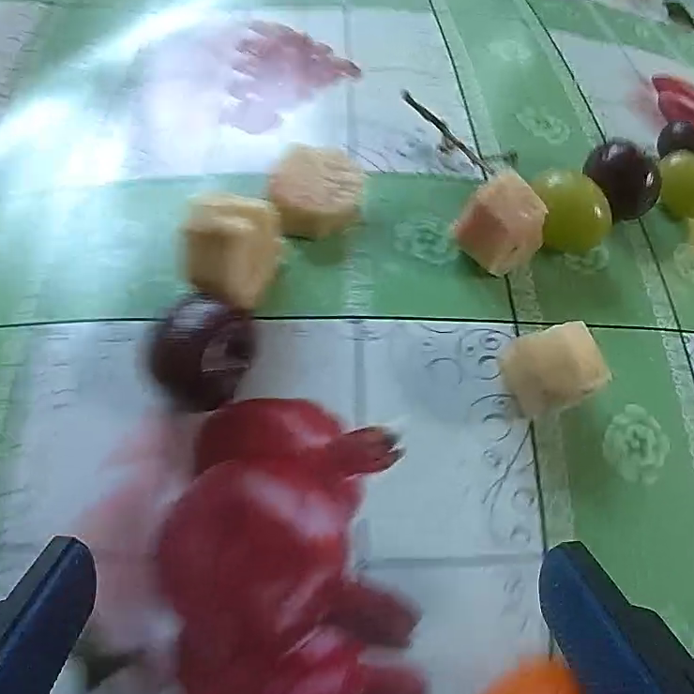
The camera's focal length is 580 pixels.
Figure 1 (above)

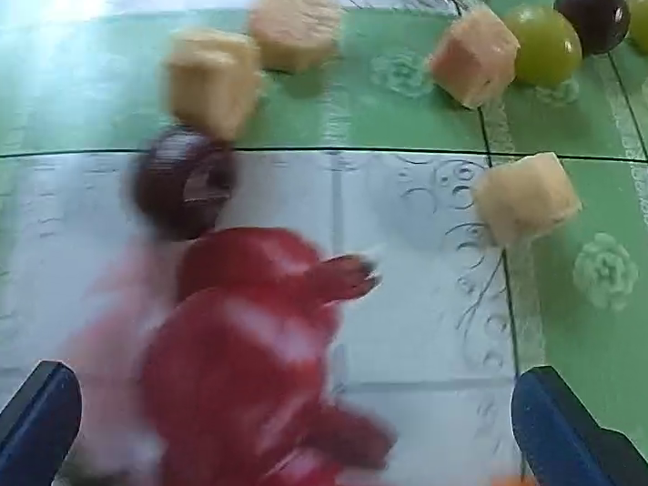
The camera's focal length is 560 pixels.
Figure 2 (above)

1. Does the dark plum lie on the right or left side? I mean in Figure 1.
left
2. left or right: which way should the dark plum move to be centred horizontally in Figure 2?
right
